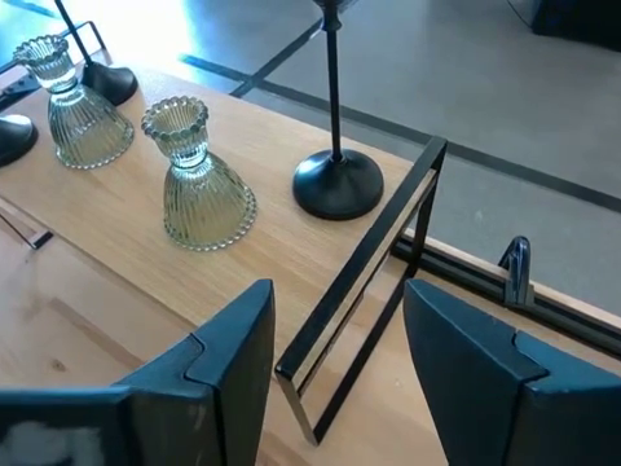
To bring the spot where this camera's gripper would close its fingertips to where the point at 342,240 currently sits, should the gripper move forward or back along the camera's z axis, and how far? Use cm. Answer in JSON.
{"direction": "forward", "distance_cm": 18.4}

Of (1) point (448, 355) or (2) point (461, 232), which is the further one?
(2) point (461, 232)

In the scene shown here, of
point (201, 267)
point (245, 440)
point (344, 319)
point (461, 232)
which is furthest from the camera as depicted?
point (461, 232)

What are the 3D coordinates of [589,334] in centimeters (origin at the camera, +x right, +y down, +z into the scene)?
(25.4, 9.3, 38.1)

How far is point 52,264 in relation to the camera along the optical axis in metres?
0.482

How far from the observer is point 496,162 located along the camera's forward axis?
1.731 m

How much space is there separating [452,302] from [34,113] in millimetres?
460

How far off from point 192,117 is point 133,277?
118 millimetres

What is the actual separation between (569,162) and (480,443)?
1954 millimetres

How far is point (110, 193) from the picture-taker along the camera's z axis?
1.106 ft

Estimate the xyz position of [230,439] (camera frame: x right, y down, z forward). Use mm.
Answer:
(-12, 31, 63)

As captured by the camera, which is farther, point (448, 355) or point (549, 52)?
point (549, 52)

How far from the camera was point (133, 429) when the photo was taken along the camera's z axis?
35 millimetres

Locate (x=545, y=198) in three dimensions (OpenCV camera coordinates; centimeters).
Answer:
(89.4, -13.0, 159.6)

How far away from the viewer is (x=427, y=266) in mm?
440

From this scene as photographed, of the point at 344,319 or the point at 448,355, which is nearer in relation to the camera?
the point at 448,355

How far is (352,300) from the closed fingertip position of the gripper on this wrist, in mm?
154

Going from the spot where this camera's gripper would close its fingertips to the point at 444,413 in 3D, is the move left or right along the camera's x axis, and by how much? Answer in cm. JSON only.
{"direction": "right", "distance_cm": 1.7}

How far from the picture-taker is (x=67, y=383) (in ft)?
1.301

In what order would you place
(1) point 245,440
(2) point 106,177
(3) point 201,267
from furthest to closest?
(2) point 106,177, (3) point 201,267, (1) point 245,440

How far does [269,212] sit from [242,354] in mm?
249

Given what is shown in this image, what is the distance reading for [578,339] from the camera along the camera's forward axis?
38.7 cm

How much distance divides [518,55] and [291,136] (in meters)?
2.321

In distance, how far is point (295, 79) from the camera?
2.191 m

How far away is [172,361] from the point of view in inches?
2.51

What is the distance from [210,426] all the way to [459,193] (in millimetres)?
1700

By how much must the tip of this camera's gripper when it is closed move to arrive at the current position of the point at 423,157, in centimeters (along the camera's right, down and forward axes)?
(6.8, -7.1, 18.3)
